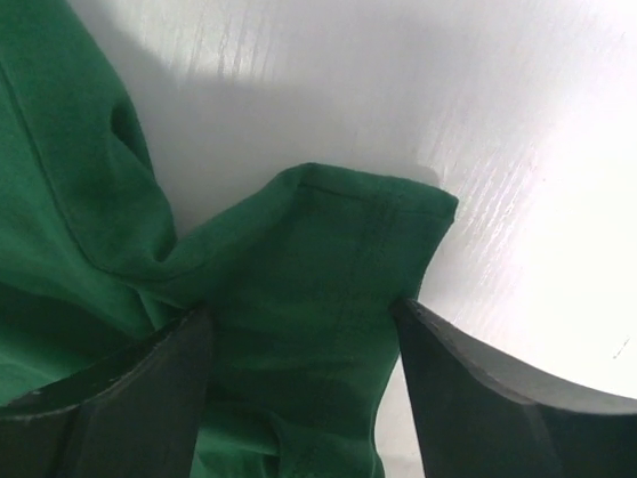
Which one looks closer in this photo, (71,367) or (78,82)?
(78,82)

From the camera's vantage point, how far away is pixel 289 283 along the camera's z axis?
5.39 inches

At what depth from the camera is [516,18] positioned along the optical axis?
12.0 centimetres

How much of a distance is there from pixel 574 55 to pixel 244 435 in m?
0.150

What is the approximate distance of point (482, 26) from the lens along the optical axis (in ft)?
0.395

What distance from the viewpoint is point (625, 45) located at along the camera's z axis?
124 millimetres

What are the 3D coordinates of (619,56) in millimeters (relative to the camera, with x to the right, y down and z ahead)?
(82, -50, 125)

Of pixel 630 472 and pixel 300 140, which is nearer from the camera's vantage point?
pixel 630 472

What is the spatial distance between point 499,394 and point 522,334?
103 mm

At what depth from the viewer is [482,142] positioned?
13.3 centimetres

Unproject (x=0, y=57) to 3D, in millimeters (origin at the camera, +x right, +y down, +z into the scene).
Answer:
(-77, -44, 106)

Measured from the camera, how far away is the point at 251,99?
0.412 ft

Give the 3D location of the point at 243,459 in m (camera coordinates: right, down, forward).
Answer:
(-0.026, 0.078, 0.153)

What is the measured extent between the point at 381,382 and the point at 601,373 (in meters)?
0.091

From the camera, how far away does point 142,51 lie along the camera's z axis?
0.120 meters

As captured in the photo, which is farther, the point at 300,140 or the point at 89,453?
the point at 300,140

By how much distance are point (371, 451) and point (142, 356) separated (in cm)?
9.6

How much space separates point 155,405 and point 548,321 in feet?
0.451

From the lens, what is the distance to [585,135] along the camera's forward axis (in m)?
0.134

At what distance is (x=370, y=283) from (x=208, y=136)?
0.066 meters

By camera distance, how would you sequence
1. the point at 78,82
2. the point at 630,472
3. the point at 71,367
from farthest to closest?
the point at 71,367 > the point at 78,82 > the point at 630,472

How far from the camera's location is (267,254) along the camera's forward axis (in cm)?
13.3

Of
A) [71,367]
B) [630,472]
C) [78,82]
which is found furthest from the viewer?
[71,367]
